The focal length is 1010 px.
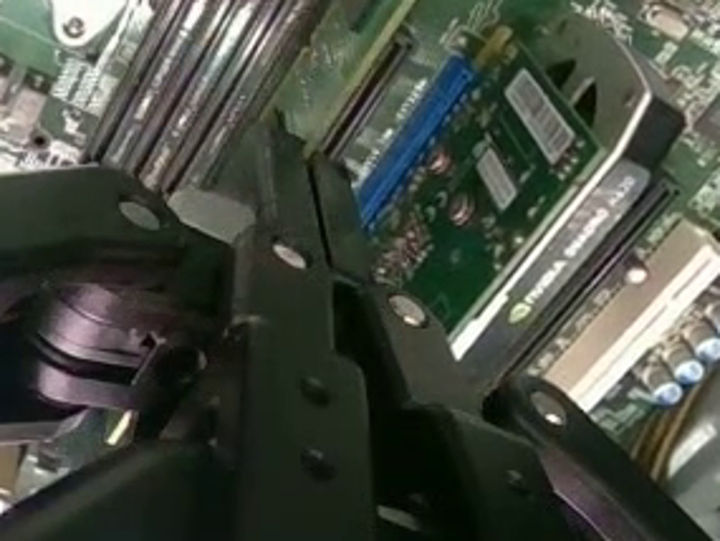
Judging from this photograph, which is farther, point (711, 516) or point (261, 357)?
point (711, 516)

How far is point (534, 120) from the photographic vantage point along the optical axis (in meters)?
0.208

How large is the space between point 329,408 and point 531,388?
4.4cm

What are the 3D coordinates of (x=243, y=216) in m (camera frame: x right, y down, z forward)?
(-0.017, -0.008, 0.143)

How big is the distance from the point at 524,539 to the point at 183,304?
4.9cm

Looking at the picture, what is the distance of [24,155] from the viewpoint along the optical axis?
24.6 centimetres

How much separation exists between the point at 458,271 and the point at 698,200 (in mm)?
99

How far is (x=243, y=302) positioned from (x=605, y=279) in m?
0.198

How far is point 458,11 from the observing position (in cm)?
24.1

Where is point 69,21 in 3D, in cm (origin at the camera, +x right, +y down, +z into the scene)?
(-6.8, -5.8, 22.6)

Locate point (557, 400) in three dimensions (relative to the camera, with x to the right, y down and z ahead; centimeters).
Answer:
(2.5, 1.7, 13.3)

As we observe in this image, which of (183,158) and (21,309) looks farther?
(183,158)

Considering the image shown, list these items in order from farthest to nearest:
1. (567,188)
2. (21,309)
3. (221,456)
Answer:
1. (567,188)
2. (21,309)
3. (221,456)

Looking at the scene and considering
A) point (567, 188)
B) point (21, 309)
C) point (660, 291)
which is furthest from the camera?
point (660, 291)

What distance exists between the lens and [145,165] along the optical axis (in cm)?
24.0

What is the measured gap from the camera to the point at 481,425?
109mm

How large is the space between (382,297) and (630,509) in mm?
43

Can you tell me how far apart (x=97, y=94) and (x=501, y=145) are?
9.8 cm

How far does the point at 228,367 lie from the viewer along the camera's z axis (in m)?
0.100

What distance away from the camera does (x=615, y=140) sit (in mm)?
187

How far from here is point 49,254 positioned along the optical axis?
0.327ft

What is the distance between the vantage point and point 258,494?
0.079m

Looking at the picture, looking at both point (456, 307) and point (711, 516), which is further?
point (711, 516)
